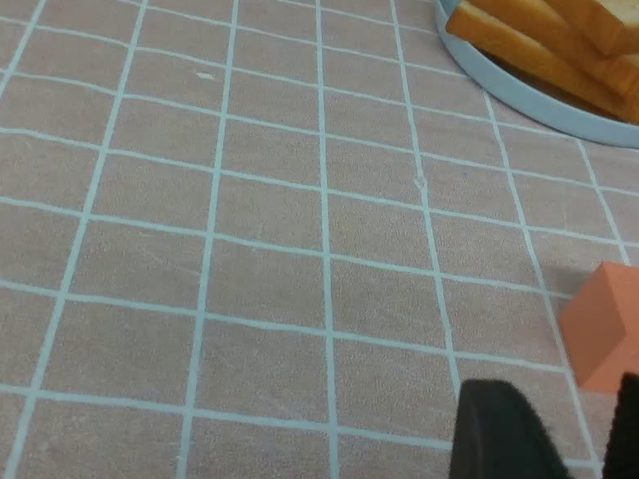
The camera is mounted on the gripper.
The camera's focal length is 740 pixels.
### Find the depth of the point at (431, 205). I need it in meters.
It's 0.330 meters away.

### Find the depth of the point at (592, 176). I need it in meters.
It's 0.386 meters away.

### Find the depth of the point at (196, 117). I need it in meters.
It's 0.323 meters away.

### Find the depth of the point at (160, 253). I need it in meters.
It's 0.262 meters away.

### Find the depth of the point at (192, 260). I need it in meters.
It's 0.265 meters away.

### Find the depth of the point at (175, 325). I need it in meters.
It's 0.243 meters away.

